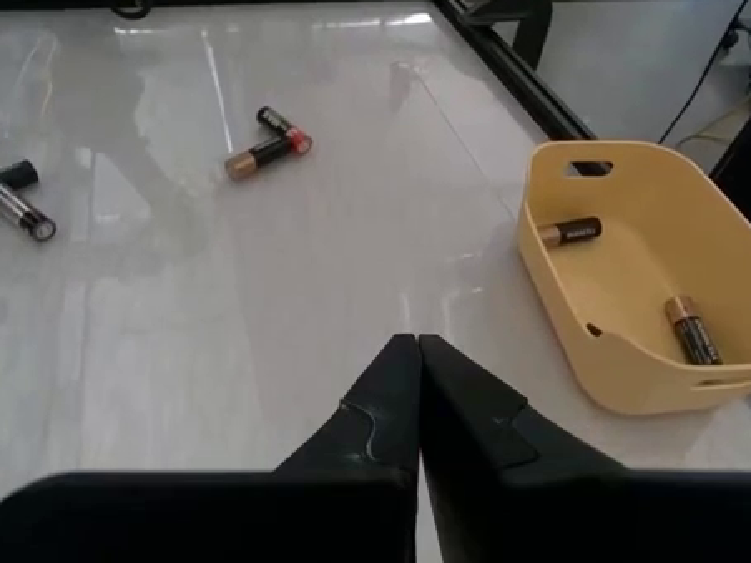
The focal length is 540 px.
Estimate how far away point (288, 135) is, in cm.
37.5
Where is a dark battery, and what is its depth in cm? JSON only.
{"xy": [269, 117], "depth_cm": 38.8}
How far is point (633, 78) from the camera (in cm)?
226.7
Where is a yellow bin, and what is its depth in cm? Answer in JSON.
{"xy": [677, 246], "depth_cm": 31.7}
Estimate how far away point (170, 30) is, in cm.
49.2
